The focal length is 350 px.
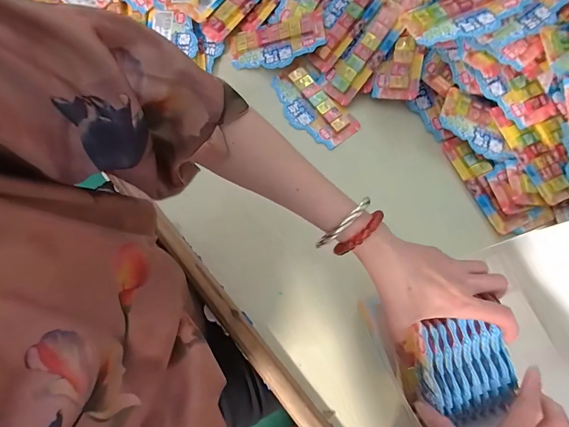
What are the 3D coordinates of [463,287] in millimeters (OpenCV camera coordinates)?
(155, 64, 301)

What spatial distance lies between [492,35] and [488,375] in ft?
1.280

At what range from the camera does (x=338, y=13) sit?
1.669ft

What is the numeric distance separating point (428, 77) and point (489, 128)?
0.360 feet

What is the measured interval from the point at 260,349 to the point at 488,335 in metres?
0.249

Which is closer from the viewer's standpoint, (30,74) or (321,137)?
(30,74)

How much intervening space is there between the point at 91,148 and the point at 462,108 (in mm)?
456

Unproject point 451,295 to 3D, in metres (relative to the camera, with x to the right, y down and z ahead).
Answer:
(0.143, 0.070, 0.297)

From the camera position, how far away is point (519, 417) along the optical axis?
29.6cm

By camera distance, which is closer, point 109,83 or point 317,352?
point 109,83

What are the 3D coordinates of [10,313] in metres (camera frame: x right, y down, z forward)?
(-0.129, 0.047, 0.163)

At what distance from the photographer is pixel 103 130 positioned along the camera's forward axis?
0.642 feet

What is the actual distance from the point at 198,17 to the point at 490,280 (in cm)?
52.1

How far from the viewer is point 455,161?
1.583 ft

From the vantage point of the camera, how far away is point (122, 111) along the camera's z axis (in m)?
0.206

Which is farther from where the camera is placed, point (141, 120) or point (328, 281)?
point (328, 281)

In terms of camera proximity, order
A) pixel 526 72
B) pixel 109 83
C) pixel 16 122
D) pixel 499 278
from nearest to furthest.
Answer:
pixel 16 122, pixel 109 83, pixel 499 278, pixel 526 72

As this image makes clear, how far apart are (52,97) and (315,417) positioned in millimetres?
411

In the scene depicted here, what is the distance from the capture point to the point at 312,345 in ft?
1.475

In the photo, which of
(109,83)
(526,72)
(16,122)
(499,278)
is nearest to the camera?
(16,122)

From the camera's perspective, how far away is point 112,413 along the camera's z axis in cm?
20.8

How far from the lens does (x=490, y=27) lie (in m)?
0.407

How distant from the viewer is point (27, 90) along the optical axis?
16.7 cm
